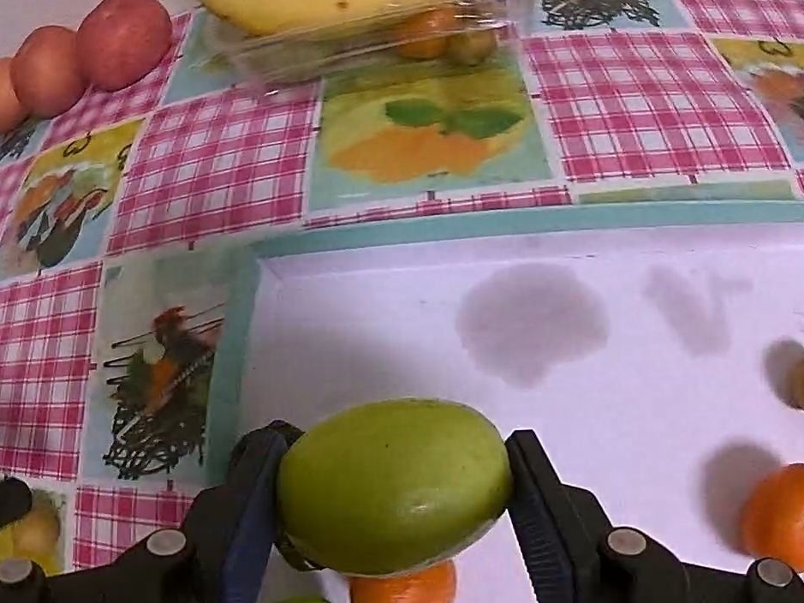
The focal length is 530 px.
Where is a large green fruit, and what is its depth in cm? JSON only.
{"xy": [390, 486], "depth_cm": 9.6}
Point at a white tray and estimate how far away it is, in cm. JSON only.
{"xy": [641, 335], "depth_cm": 18.6}
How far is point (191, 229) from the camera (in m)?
0.26
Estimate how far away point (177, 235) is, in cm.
25.7
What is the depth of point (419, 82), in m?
0.27
